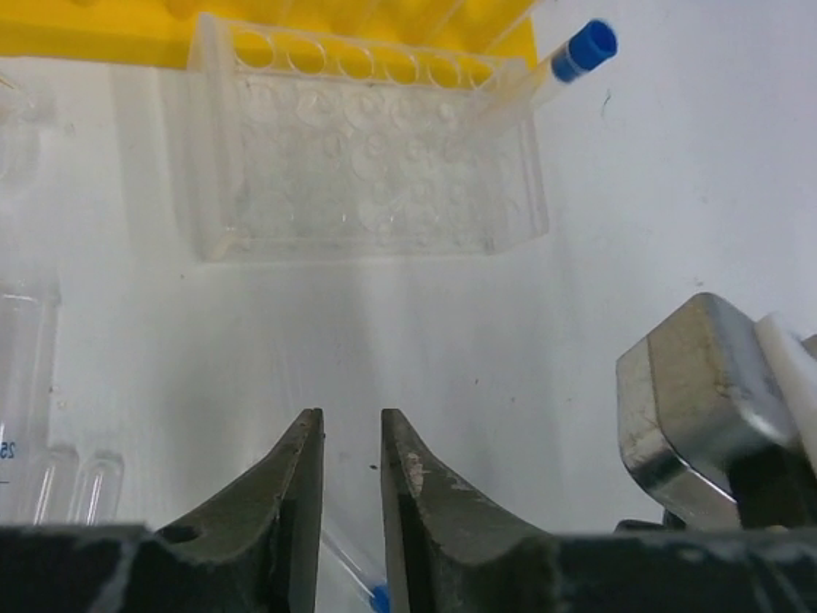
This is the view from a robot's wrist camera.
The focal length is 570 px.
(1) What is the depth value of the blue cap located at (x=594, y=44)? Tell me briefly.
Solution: The blue cap located at (x=594, y=44) appears at a camera distance of 0.179 m.
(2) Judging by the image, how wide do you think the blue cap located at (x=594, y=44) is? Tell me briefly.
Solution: To fit around the blue cap located at (x=594, y=44), the fingers should spread 0.012 m.
